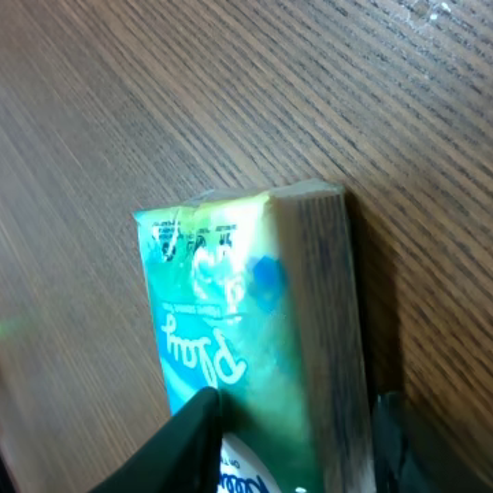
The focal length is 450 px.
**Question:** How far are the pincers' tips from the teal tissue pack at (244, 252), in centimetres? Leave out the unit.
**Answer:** 3.8

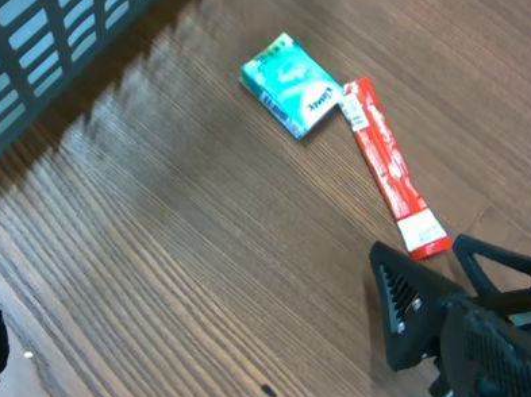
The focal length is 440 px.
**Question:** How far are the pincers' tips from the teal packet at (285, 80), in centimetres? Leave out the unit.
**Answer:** 28.1

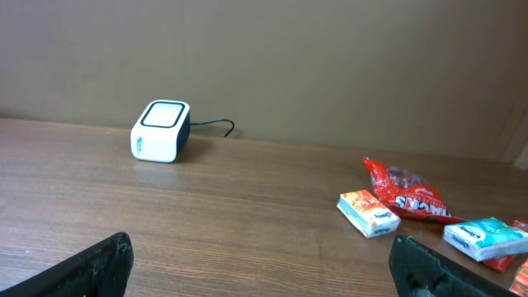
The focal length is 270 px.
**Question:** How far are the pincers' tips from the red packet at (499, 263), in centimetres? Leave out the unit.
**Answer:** 39.5

